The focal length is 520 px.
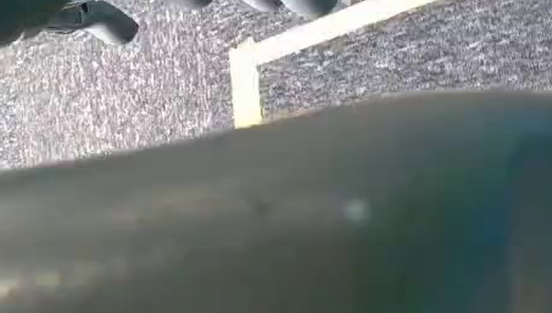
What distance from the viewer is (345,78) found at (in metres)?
0.58

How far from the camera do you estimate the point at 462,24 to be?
0.53 meters

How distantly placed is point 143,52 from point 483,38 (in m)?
0.44

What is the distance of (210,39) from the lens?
0.67 m

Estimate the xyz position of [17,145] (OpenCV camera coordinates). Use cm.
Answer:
(-44.3, -1.8, 84.7)

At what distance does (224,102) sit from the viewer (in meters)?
0.65

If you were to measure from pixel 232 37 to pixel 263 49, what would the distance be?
0.168 ft

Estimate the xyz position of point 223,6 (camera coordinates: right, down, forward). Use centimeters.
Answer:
(-6.8, -19.3, 66.0)

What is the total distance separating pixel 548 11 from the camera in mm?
493

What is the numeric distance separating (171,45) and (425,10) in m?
0.33

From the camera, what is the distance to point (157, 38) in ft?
2.33

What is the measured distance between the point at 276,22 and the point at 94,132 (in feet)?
1.08

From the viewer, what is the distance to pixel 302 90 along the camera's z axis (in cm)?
60.2

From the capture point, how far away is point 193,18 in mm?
681

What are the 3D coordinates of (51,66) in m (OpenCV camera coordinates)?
(-0.369, -0.148, 0.815)

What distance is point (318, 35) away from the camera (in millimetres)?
596
